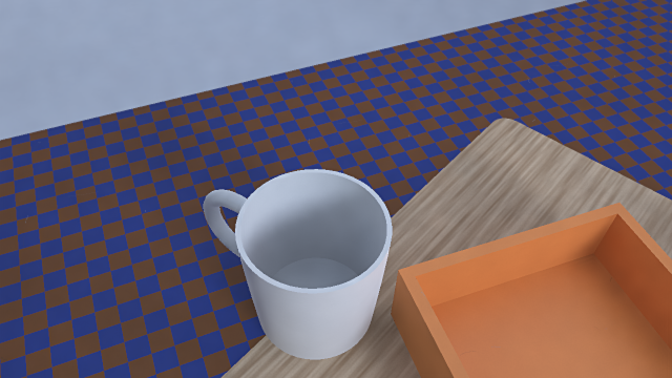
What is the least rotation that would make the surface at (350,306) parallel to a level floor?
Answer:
about 87 deg
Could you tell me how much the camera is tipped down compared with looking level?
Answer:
about 48 deg
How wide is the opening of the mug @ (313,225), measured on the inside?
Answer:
about 8 centimetres
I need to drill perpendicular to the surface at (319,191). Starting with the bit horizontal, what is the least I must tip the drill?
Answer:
about 3 deg
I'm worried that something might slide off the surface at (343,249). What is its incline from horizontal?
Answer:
about 86 deg
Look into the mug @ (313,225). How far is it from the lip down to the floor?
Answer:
about 8 centimetres
